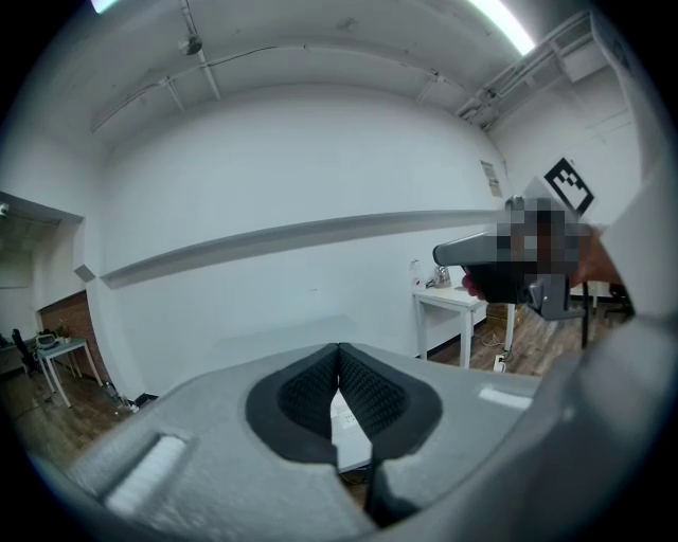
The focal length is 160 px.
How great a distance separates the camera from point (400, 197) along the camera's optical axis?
4.040 ft

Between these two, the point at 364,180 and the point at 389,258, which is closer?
the point at 364,180

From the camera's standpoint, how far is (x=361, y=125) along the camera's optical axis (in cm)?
118.9

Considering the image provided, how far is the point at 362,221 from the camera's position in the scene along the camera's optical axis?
4.344 feet

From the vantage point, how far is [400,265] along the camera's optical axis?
4.513 feet

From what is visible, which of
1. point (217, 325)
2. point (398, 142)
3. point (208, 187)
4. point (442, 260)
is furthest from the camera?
point (398, 142)

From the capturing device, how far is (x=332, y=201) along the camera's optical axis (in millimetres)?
1121

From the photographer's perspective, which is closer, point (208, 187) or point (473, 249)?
point (473, 249)

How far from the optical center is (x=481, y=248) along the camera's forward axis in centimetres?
11.7

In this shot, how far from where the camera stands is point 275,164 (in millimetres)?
1047

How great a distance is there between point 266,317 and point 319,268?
56.7cm

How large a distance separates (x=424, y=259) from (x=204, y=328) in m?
2.054

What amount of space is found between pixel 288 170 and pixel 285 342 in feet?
3.909

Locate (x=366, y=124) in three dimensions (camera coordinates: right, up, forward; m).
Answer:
(0.268, 1.374, 1.197)

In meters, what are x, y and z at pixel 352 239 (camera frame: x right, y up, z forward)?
(0.120, 0.240, 1.301)

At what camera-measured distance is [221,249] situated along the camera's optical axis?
1111 mm

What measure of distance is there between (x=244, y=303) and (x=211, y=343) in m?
0.490
